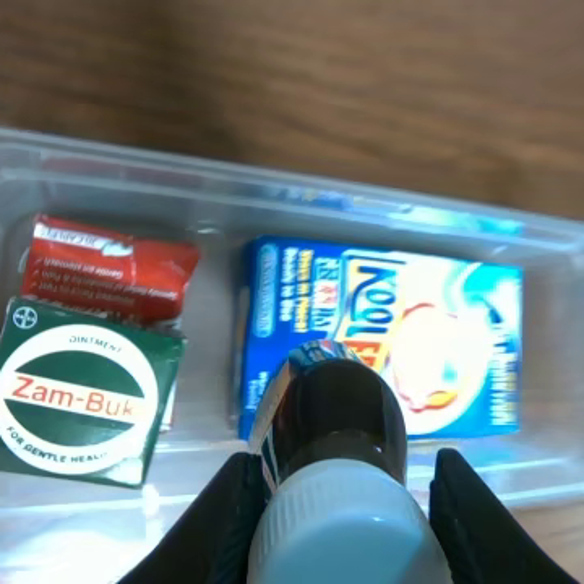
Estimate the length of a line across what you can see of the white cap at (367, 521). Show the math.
True size: about 2.5 cm
Edge pixels: (260, 521), (427, 521)
Apparent size = 427 - 260 = 167 px
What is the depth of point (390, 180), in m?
0.32
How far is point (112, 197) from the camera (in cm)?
25.6
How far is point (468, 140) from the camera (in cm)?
34.5
